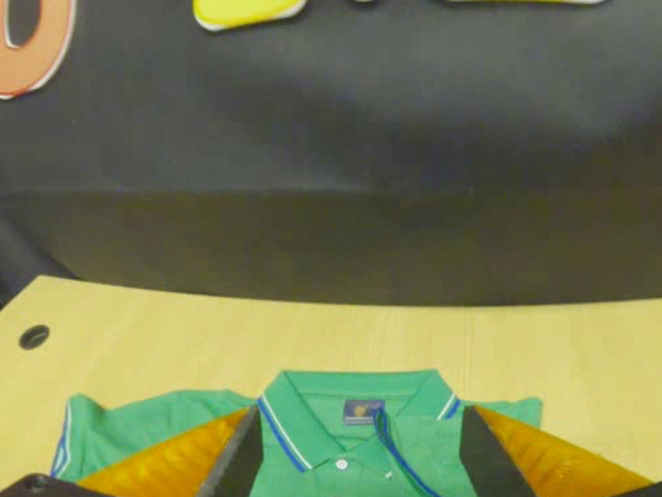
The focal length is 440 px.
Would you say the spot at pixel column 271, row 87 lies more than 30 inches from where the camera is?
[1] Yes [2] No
[2]
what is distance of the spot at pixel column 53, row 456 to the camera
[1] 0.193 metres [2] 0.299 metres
[2]
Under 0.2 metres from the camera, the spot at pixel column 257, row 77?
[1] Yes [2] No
[2]
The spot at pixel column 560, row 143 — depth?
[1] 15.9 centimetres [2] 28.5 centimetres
[2]
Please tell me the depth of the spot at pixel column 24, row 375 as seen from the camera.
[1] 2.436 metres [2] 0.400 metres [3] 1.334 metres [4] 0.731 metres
[2]
